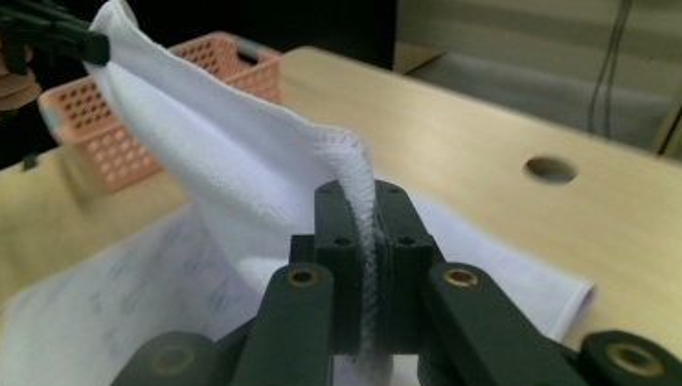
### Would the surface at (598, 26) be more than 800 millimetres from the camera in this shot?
Yep.

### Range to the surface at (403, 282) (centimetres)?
7.8 centimetres.

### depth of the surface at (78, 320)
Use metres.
0.338 metres.

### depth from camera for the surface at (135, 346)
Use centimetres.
31.4 centimetres.

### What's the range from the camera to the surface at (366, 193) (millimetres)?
96 millimetres.

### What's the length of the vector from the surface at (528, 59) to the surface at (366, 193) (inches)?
62.7 inches.

